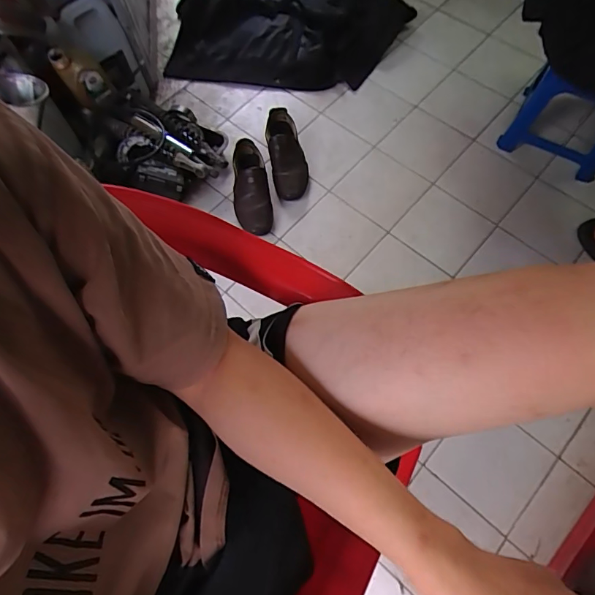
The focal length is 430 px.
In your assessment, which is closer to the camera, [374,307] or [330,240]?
[374,307]

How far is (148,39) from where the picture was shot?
4.315 feet

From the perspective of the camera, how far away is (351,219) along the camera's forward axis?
1149 millimetres

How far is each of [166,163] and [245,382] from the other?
2.981ft

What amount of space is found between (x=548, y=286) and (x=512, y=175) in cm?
104.3

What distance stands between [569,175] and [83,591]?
1351mm

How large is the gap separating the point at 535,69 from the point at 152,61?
1169 millimetres

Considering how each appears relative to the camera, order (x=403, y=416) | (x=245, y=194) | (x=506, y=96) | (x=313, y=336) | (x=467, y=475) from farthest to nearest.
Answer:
(x=506, y=96) > (x=245, y=194) > (x=467, y=475) > (x=313, y=336) > (x=403, y=416)

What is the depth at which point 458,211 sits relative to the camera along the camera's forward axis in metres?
1.145

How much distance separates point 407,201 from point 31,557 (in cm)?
108.0

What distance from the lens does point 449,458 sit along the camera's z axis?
919 millimetres

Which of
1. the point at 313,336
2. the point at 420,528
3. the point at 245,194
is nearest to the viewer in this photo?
the point at 420,528

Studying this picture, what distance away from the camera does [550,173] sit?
3.867 ft

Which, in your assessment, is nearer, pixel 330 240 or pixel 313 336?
pixel 313 336

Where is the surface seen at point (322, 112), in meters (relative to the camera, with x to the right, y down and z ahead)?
(0.075, -0.550, 1.290)

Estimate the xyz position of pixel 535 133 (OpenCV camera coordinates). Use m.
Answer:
(0.676, -0.467, 1.230)

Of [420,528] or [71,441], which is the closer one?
[71,441]

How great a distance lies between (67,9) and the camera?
1056 mm

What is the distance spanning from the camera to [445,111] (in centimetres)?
129.5

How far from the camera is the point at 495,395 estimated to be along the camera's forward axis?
0.298 metres

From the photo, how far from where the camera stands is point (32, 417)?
227 mm

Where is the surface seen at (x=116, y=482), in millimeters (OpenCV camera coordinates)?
(-120, 123, 288)

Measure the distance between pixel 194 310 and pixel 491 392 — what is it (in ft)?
0.735
